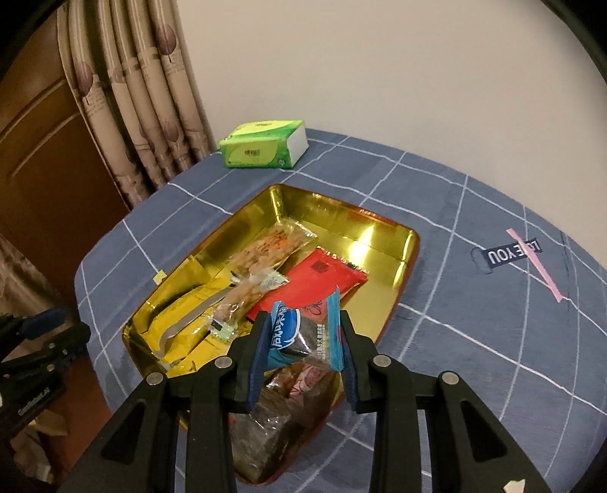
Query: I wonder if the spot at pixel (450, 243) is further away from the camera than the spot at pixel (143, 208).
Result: no
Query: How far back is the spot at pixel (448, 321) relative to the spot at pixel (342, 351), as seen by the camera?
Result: ~9.0 centimetres
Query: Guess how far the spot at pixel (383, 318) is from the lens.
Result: ~19.5 centimetres
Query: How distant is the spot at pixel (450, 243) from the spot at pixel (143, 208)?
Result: ~50.7 centimetres
